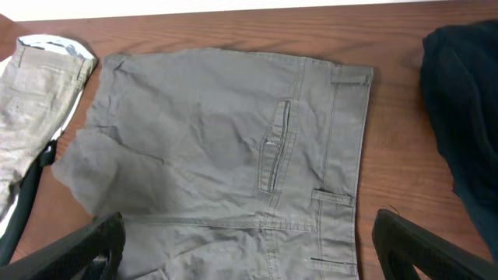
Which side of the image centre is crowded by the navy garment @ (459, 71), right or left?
Right.
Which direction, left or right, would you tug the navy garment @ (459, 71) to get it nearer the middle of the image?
Left.
